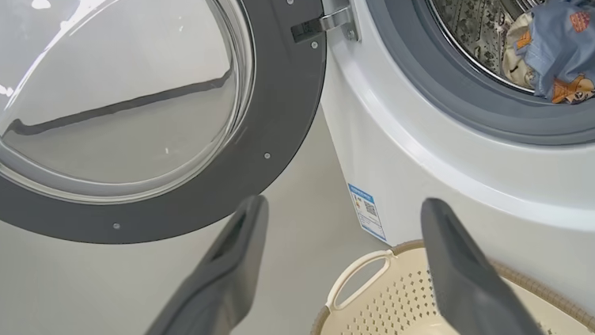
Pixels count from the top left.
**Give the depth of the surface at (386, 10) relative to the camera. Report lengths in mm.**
390

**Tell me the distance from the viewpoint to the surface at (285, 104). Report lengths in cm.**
46.5

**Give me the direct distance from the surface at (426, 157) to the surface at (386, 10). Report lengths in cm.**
17.6

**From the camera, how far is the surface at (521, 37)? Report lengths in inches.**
14.3

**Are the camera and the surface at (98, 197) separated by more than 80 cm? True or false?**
false

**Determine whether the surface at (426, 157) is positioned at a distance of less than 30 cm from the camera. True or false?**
false

